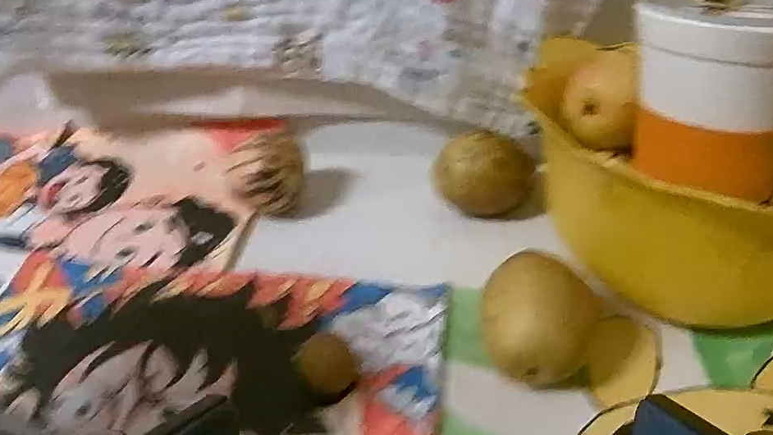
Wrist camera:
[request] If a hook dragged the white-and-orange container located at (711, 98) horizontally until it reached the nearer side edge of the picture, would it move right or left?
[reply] Right.
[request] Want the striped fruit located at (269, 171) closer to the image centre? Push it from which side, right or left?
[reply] Left.
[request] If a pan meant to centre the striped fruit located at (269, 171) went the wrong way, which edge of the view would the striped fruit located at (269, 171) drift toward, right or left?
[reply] Left.
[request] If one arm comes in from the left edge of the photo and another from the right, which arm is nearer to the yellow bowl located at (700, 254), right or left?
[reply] Right.
